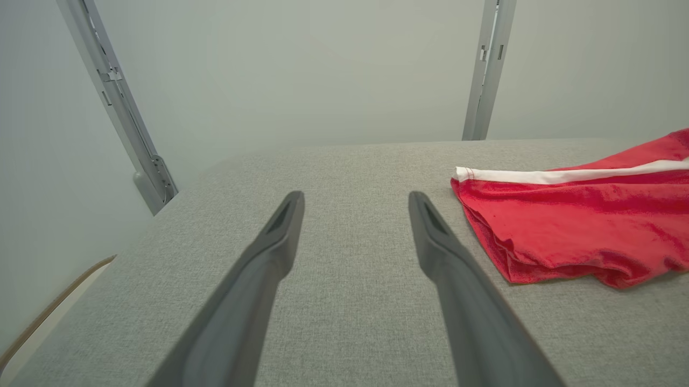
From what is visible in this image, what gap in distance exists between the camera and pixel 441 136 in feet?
2.534

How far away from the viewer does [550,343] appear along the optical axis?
0.182 metres

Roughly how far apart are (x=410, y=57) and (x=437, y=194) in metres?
0.480

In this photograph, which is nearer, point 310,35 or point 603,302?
point 603,302

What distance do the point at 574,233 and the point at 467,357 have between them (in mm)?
238

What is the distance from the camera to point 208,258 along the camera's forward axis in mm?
271

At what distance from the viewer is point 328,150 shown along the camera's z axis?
47.3cm

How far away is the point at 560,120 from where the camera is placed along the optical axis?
28.77 inches

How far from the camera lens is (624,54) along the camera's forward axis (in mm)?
630

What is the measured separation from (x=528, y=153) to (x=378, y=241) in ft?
1.018

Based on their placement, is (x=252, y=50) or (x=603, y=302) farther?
(x=252, y=50)

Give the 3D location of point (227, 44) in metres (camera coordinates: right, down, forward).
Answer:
(-0.294, -0.358, 0.656)

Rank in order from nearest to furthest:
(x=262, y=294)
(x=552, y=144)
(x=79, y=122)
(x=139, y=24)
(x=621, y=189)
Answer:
1. (x=262, y=294)
2. (x=621, y=189)
3. (x=552, y=144)
4. (x=79, y=122)
5. (x=139, y=24)

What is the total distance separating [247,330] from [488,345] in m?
0.055

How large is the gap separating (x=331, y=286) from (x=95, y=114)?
0.718 m

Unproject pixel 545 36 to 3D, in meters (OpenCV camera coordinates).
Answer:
(0.495, -0.368, 0.623)

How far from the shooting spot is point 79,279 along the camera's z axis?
531mm

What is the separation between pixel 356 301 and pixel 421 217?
151 millimetres

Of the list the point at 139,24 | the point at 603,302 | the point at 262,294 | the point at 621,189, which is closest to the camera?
the point at 262,294

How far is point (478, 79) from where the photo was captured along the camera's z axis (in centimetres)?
68.7

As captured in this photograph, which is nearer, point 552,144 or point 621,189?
point 621,189

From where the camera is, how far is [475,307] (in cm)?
6.4

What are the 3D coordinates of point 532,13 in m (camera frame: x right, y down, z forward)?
(0.446, -0.410, 0.599)
